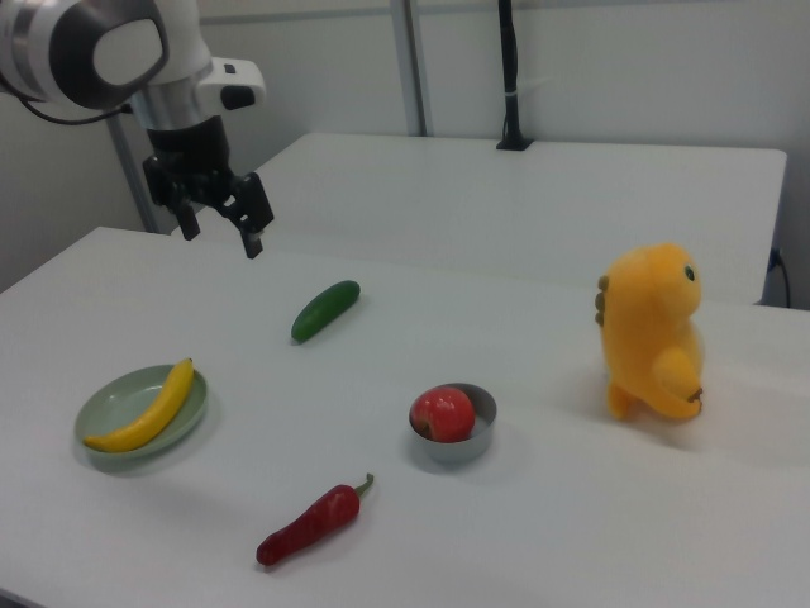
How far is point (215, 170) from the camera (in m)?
0.790
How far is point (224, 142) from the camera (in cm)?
79.5
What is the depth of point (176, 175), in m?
0.784
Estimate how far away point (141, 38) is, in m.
0.643
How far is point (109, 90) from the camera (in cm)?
63.6
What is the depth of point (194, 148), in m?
0.765
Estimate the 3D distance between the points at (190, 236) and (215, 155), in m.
0.146
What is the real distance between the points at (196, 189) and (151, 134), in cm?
7.3
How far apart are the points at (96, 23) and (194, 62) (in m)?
0.118
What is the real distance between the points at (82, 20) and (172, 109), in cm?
13.1
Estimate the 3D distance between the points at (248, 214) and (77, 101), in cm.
21.5
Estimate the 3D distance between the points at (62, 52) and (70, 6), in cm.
3.7
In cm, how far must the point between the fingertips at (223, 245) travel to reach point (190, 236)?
4.4
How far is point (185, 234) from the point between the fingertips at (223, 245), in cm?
4.7
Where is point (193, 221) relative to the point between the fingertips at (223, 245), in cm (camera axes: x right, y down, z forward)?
-3.7, -2.9, 0.8
